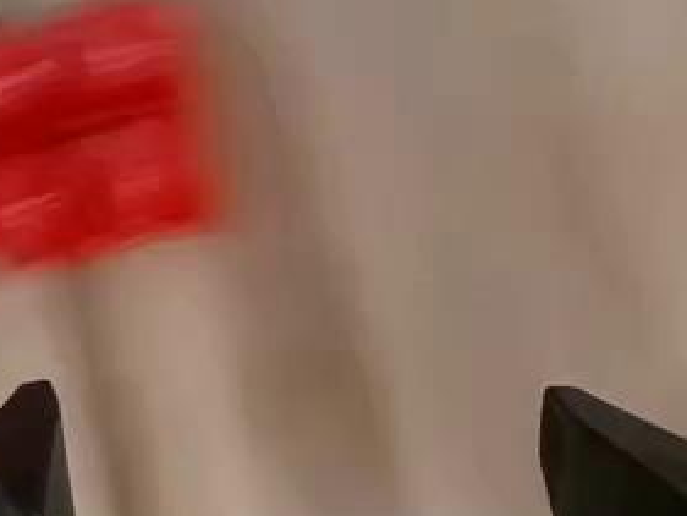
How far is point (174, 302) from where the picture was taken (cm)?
Maybe 23 centimeters.

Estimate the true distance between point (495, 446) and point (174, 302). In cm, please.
Looks like 10 centimeters.

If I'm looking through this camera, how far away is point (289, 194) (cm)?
Around 23 centimeters.

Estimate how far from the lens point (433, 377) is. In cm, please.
It's roughly 22 centimeters from the lens.

